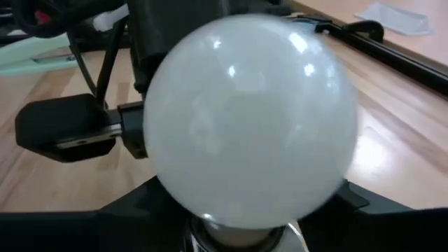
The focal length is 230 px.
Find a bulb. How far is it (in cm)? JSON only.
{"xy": [249, 124], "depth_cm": 5.6}
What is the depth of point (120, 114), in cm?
14.1
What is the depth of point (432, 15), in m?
0.60
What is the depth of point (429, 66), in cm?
34.2
